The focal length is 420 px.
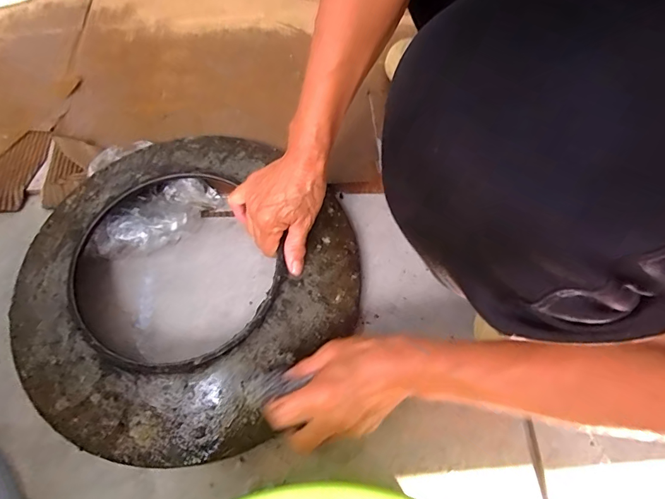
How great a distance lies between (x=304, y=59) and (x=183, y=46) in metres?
0.192

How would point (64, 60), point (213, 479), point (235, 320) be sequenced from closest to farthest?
point (213, 479)
point (235, 320)
point (64, 60)

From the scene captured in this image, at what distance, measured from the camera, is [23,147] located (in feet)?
1.830

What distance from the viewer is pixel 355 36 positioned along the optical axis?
34.7 cm

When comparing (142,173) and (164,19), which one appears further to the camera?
(164,19)

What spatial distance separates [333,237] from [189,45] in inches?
16.26

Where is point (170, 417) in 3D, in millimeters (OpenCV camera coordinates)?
(-151, 157, 389)

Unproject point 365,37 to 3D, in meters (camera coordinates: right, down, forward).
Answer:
(0.028, -0.178, 0.349)

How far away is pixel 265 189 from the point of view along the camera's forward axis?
41.6 centimetres

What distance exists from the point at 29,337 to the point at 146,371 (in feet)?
0.478

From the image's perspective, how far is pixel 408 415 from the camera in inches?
16.28

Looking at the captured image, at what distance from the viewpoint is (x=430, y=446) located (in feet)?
1.322

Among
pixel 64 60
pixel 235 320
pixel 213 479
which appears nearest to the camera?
pixel 213 479

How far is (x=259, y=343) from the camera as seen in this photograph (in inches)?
15.97

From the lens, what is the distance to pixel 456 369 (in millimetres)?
310

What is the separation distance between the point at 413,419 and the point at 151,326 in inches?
11.60

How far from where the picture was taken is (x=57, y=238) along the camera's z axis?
0.467m

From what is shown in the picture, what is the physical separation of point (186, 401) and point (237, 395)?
47 mm

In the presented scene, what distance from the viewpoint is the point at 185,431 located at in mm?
387

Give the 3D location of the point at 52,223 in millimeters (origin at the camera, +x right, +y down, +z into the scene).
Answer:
(-326, -30, 483)

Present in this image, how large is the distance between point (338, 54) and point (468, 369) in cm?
27.5

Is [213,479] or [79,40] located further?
[79,40]

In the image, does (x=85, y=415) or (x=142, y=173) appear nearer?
(x=85, y=415)
